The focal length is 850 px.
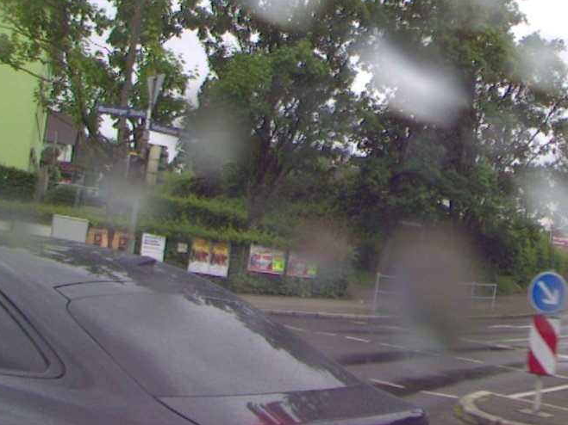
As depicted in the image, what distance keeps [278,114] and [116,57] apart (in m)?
6.00

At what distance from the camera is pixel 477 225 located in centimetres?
3828

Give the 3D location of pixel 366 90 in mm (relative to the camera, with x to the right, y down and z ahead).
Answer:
(3585, -4933, 36060)

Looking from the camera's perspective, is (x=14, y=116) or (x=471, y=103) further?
(x=14, y=116)

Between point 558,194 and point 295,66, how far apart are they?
16607 mm

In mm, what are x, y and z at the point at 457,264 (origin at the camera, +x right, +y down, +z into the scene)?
(8034, 2324, 38602)

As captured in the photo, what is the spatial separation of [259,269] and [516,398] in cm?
1293

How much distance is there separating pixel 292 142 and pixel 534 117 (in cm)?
1328

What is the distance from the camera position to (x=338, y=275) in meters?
26.2

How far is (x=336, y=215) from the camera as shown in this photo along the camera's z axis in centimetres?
3629

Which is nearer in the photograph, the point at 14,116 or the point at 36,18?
the point at 36,18

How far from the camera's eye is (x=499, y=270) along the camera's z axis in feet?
128

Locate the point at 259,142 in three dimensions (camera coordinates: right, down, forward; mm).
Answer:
(-777, -2344, 30285)

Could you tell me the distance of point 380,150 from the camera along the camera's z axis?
3405 centimetres

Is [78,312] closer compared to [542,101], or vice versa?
[78,312]

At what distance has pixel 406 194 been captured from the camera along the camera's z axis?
104ft

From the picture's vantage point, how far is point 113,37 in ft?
108

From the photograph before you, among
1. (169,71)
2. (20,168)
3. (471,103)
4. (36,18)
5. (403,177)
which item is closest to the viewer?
(169,71)

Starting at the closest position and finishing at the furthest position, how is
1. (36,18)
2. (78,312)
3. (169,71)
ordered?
(78,312), (169,71), (36,18)

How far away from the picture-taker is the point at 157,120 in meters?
21.6

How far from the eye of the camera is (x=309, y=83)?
27857mm

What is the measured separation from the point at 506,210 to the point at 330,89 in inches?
411

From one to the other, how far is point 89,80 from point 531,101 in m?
25.8
